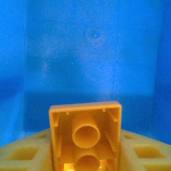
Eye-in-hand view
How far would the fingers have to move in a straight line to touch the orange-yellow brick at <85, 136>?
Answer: 1.7 cm
